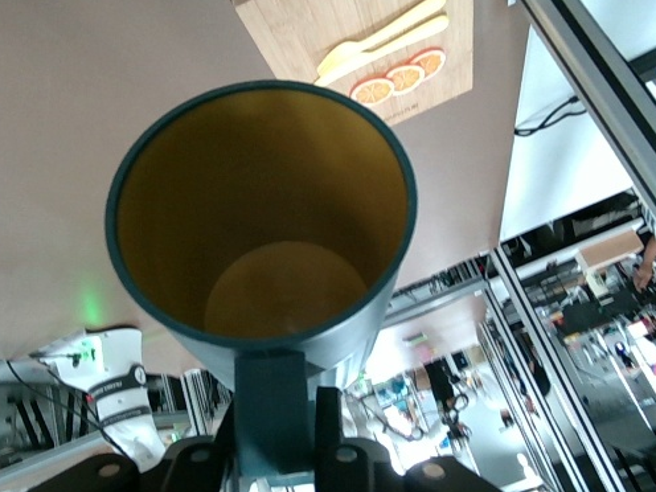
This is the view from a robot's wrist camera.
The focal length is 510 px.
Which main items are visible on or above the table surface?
Cup, wooden board, yellow utensils, orange slices, robot arm
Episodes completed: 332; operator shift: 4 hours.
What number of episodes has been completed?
332 episodes
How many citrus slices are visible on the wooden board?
Three
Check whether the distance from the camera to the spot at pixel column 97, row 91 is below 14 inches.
no
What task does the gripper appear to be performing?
Holding or moving a cup
